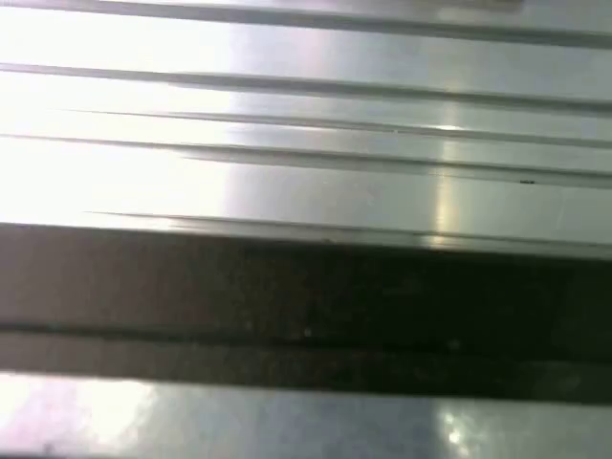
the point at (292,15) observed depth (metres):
0.203
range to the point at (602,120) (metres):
0.201
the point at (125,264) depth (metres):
0.180
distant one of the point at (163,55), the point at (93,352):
point at (163,55)
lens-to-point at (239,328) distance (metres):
0.177
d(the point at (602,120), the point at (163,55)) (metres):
0.238
